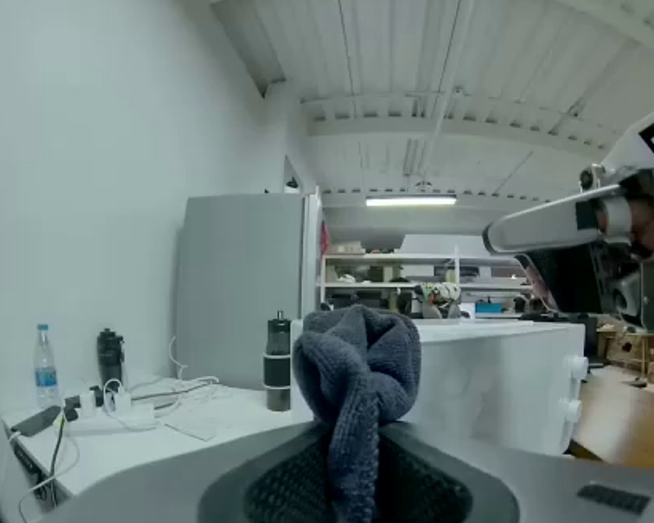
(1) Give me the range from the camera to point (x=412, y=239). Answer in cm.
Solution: 400.3 centimetres
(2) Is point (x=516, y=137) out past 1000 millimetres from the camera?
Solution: Yes
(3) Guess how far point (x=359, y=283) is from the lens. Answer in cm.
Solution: 344.6 centimetres
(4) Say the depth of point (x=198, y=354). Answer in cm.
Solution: 82.1 centimetres
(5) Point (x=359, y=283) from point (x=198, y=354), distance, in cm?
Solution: 279.7 centimetres
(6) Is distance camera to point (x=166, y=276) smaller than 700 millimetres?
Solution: No
